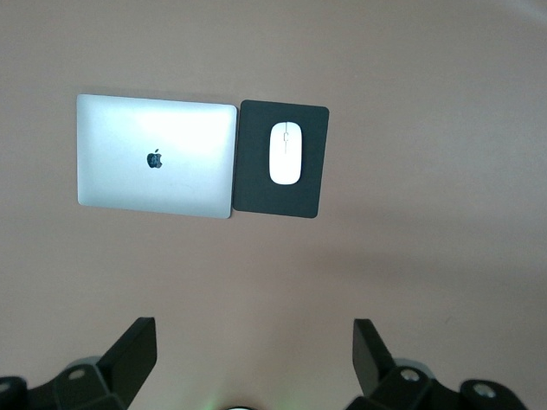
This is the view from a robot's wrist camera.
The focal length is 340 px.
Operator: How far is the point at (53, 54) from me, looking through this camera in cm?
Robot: 62.3
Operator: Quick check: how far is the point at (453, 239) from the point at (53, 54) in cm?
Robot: 83.1
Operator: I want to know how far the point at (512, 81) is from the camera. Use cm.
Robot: 59.5
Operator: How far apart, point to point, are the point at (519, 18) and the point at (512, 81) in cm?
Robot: 10.4
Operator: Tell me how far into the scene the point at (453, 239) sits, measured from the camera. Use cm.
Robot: 63.9
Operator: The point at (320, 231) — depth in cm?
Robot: 64.8
